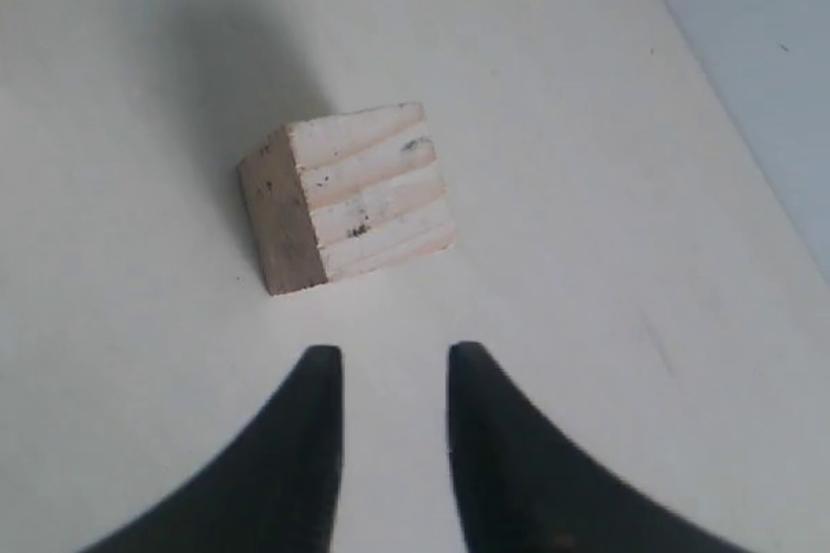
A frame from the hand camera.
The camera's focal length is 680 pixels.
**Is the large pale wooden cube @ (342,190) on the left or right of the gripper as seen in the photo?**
left

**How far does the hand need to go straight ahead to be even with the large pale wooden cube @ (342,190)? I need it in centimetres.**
roughly 9.2 cm

